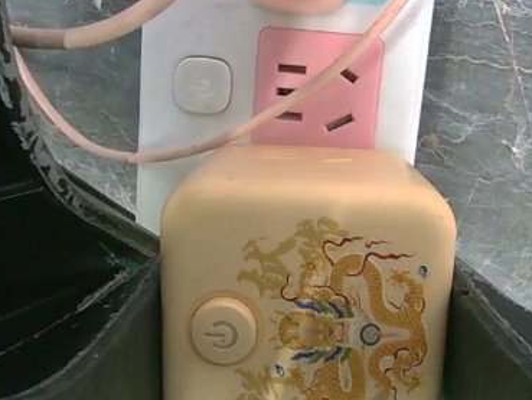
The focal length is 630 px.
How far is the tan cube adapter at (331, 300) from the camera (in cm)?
12.0
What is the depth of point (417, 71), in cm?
16.7
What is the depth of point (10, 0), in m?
0.198
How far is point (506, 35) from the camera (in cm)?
19.4
